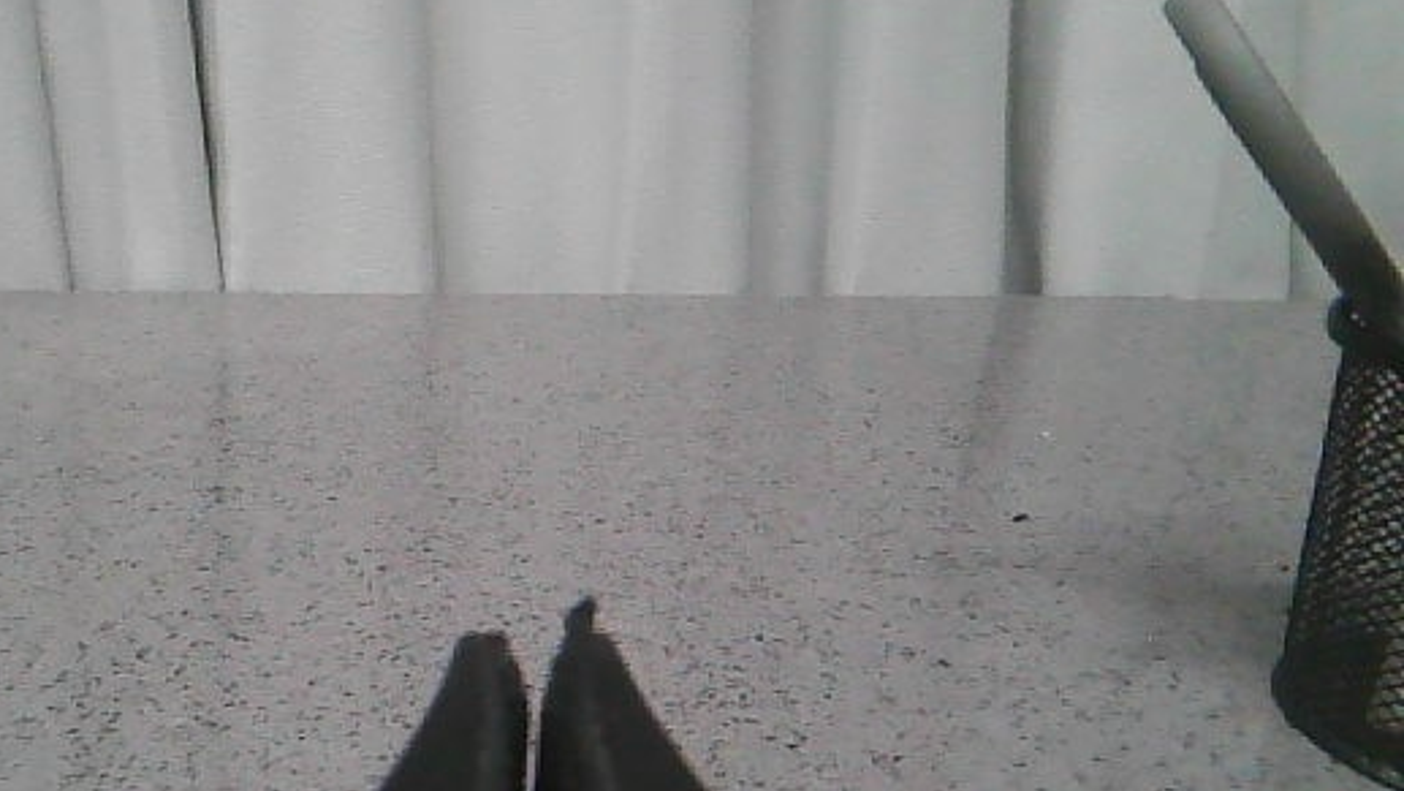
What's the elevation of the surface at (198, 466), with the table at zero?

0 millimeters

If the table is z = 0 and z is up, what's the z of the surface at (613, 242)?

23 millimeters

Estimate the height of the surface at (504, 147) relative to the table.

67 millimeters

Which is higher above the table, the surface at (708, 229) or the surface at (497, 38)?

The surface at (497, 38)

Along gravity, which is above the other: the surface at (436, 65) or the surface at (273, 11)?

The surface at (273, 11)

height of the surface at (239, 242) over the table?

24 millimeters

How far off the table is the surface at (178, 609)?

0 millimeters

